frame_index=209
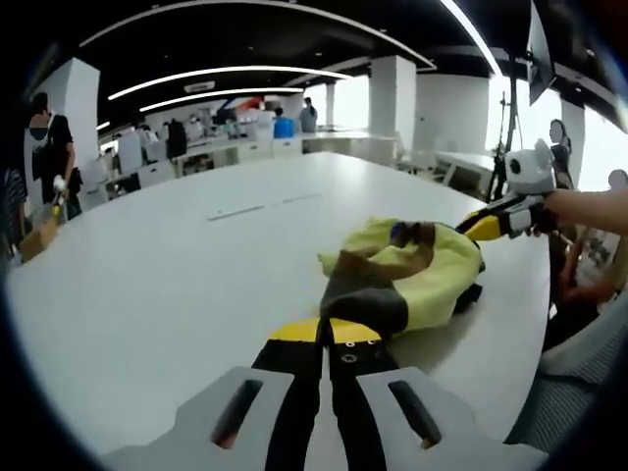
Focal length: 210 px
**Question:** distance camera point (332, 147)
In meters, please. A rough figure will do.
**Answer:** Its depth is about 2.8 m.

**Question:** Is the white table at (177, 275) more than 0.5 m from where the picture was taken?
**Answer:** no

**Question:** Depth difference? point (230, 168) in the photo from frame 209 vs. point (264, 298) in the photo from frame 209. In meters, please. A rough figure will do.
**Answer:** About 0.6 m.

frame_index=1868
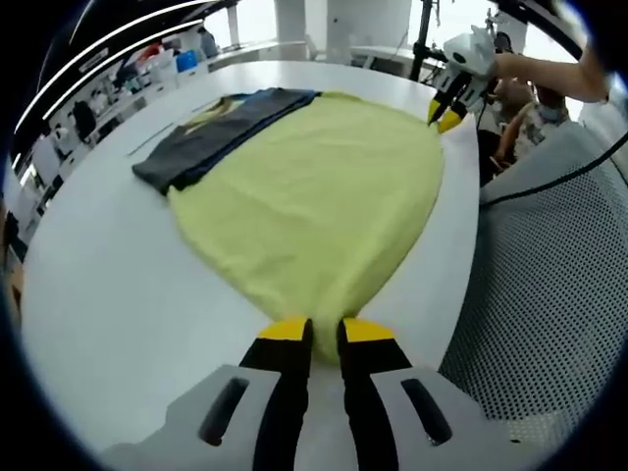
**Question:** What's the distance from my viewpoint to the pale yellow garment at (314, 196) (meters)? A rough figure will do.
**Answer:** It's 0.2 m away.

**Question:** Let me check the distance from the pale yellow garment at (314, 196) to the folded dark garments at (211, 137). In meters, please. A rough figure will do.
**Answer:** Close to 0.2 m.

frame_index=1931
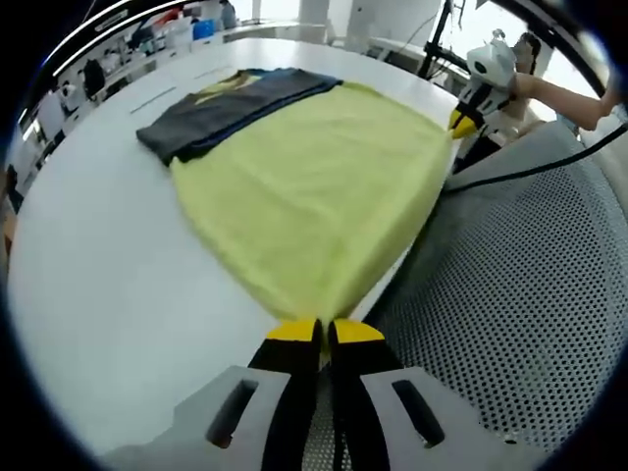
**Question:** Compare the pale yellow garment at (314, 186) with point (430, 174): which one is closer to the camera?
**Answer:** The pale yellow garment at (314, 186) is closer.

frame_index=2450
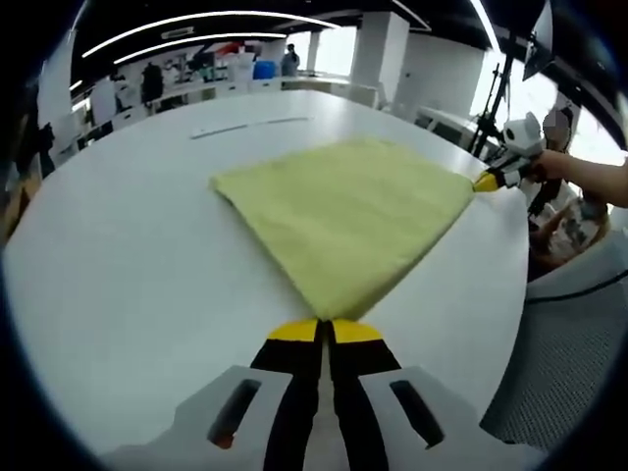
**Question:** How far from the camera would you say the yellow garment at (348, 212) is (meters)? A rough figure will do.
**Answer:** Roughly 0.2 m.

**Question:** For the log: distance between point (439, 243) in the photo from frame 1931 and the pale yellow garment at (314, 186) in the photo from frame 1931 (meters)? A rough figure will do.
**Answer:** approx 0.1 m

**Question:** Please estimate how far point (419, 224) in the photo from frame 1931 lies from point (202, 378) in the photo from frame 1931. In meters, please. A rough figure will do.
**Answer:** They're about 0.2 m apart.

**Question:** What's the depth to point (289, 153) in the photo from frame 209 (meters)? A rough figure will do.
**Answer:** Maybe 2.3 m.

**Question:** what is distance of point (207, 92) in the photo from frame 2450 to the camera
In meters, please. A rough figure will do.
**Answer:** 1.7 m, roughly.

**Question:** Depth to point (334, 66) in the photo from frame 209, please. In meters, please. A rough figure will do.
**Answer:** Around 3.9 m.

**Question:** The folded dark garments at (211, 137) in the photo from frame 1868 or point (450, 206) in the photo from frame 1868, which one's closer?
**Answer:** Point (450, 206) in the photo from frame 1868 is in front.

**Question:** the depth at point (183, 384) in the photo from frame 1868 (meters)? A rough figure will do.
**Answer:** Looks like 0.1 m.

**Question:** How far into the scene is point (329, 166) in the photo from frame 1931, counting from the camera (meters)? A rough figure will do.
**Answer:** Depth: 0.2 m.

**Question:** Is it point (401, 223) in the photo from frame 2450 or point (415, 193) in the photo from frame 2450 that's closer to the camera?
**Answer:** That's point (401, 223) in the photo from frame 2450.

